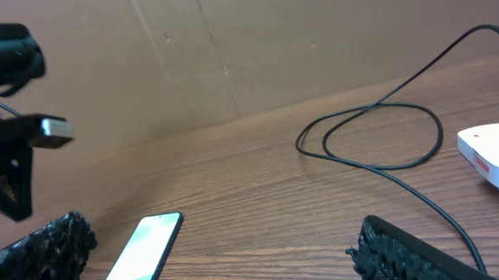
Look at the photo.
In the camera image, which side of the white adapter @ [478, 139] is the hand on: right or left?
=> left
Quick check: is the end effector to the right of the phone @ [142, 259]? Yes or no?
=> yes
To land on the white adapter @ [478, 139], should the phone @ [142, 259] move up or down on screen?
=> up
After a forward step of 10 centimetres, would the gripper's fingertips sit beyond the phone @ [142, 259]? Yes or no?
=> no
